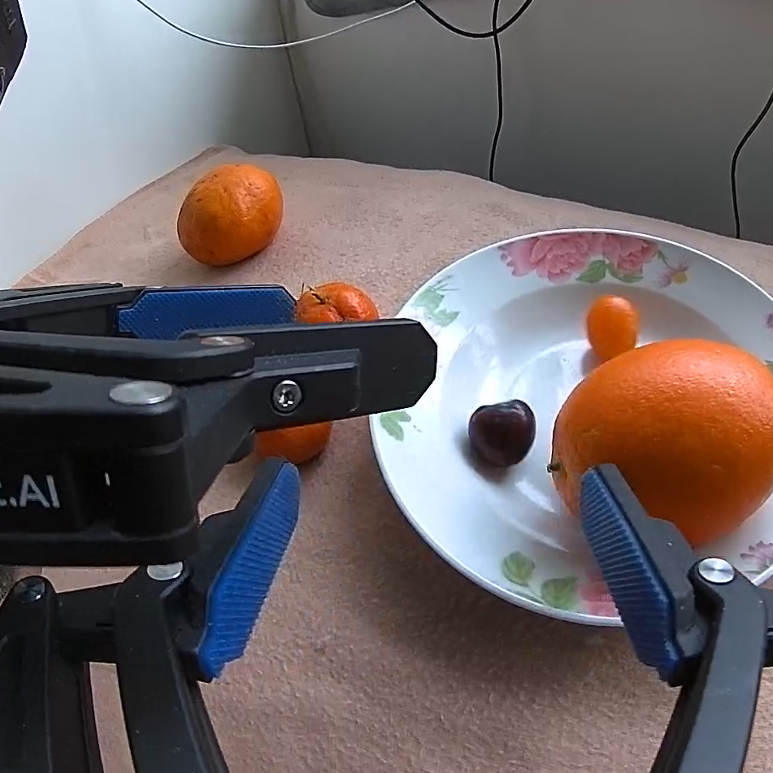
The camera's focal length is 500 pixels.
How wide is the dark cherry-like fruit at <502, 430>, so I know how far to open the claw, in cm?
2.4 centimetres
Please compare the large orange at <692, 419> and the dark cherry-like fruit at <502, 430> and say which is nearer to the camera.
the large orange
